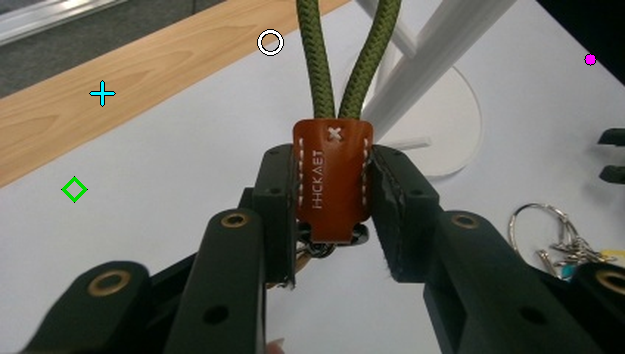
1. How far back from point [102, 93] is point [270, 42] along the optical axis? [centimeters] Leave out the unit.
6.3
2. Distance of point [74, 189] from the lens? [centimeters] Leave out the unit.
26.3
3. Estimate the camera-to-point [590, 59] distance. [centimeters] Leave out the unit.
47.7
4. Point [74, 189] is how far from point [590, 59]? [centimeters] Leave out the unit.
67.7
